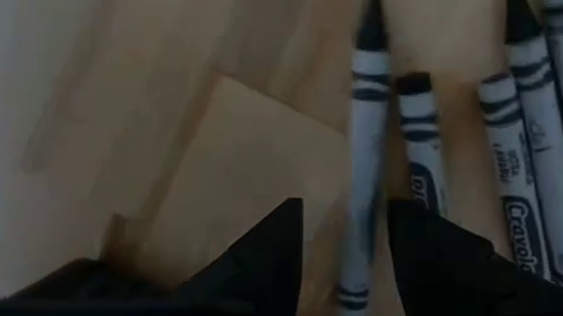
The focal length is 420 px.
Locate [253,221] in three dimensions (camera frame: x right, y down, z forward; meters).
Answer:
(-0.007, 0.018, 0.119)

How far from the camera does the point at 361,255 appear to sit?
0.11 meters

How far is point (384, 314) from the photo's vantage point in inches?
4.96

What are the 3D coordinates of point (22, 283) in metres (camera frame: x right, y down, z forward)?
(-0.079, 0.039, 0.135)

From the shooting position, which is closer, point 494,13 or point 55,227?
point 494,13

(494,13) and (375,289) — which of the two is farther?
(375,289)

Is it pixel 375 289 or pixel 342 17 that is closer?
pixel 342 17

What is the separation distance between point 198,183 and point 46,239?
0.05 metres

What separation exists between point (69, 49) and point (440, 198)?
101mm

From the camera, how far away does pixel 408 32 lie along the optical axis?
9.7cm

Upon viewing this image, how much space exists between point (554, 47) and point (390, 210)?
55mm

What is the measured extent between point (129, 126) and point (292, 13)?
52mm

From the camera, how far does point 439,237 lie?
78 mm

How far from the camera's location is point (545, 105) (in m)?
0.09

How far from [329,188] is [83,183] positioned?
0.225ft

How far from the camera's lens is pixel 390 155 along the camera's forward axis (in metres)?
0.11

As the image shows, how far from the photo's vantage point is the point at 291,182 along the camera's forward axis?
114 mm

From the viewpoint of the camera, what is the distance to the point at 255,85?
0.10m

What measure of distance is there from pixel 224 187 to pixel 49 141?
0.05 m

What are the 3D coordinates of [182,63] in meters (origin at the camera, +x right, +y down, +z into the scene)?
(-0.025, -0.024, 0.106)

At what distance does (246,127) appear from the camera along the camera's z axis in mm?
110
